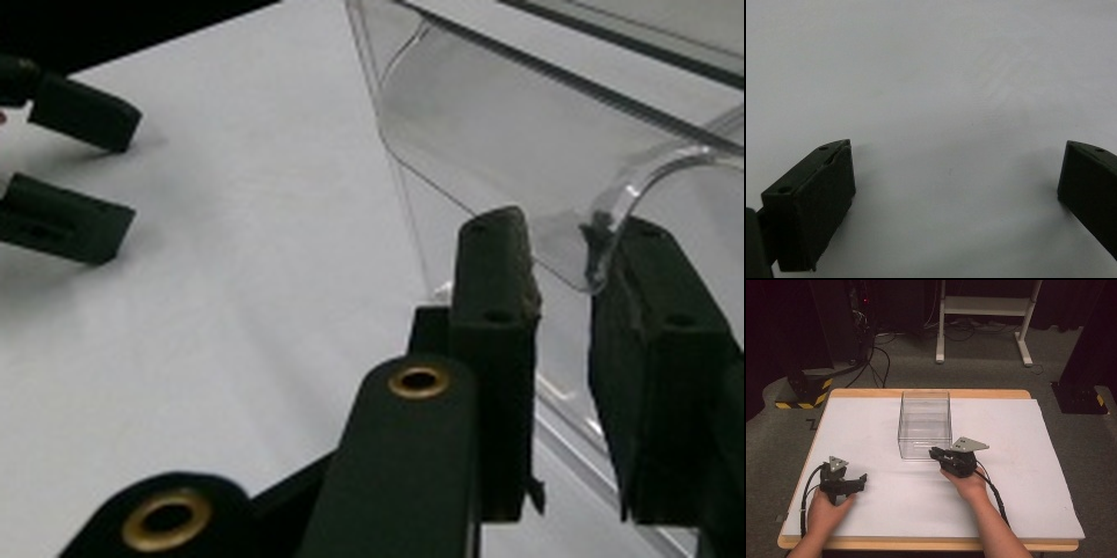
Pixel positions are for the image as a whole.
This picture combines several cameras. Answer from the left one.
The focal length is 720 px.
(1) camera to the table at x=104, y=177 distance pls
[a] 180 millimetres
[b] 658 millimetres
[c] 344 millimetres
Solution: c
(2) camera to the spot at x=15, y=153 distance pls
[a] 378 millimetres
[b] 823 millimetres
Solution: a
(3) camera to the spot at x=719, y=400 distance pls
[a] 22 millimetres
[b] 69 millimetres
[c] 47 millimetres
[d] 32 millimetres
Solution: b
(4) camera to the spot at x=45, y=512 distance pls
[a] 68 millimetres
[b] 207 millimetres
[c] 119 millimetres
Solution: b
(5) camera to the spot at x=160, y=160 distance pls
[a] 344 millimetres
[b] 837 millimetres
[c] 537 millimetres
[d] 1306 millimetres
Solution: a
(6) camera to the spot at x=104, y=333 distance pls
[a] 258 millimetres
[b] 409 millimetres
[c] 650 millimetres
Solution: a
